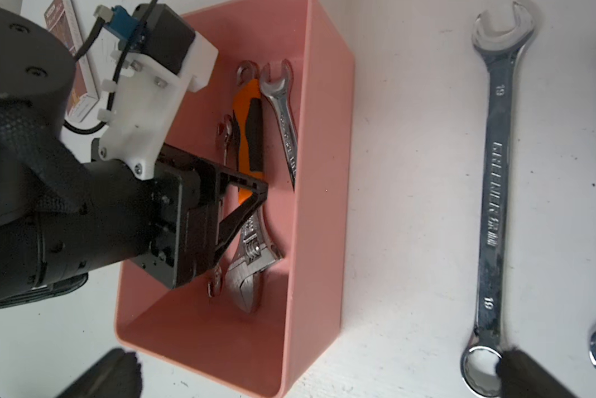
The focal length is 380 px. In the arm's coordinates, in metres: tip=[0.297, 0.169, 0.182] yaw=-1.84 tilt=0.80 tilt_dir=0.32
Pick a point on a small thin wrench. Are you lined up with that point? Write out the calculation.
Small thin wrench: pixel (277, 89)
Going straight down, the gripper lands at: (443, 284)
Error right in the picture ≈ -0.128 m
Error up in the picture ≈ 0.144 m
Picture right, in the arm's axes = (cos(yaw), sin(yaw)) = (cos(-1.84), sin(-1.84)) = (-0.266, -0.964)
Picture up, in the arm's axes = (-sin(yaw), cos(yaw)) = (0.964, -0.266)
Move = error right × picture right + error up × picture up = -0.128 × (-0.266, -0.964) + 0.144 × (0.964, -0.266) = (0.173, 0.085) m
Target = tip + move = (0.297, 0.169) + (0.173, 0.085) = (0.470, 0.254) m
Distance to move = √(0.173² + 0.085²) = 0.193 m
Lined up (within 0.02 m)? 0.193 ≥ 0.02, so no
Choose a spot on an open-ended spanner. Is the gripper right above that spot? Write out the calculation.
Open-ended spanner: pixel (500, 50)
Going straight down, the gripper lands at: (443, 284)
Error right in the picture ≈ 0.045 m
Error up in the picture ≈ 0.141 m
Picture right, in the arm's axes = (cos(yaw), sin(yaw)) = (cos(-1.84), sin(-1.84)) = (-0.266, -0.964)
Picture up, in the arm's axes = (-sin(yaw), cos(yaw)) = (0.964, -0.266)
Move = error right × picture right + error up × picture up = 0.045 × (-0.266, -0.964) + 0.141 × (0.964, -0.266) = (0.124, -0.081) m
Target = tip + move = (0.297, 0.169) + (0.124, -0.081) = (0.421, 0.088) m
Distance to move = √(0.124² + (-0.081)²) = 0.148 m
Lined up (within 0.02 m)? 0.148 ≥ 0.02, so no
